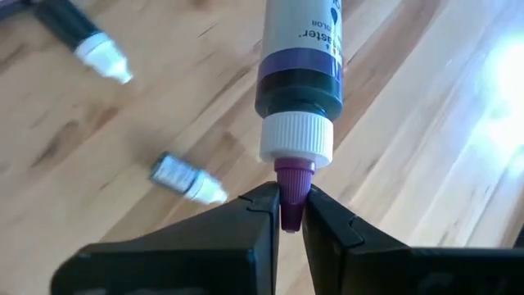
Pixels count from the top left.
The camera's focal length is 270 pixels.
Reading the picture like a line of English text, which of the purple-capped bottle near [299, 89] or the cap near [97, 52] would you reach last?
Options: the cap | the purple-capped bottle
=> the purple-capped bottle
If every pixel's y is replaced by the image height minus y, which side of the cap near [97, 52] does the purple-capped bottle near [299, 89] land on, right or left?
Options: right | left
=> right
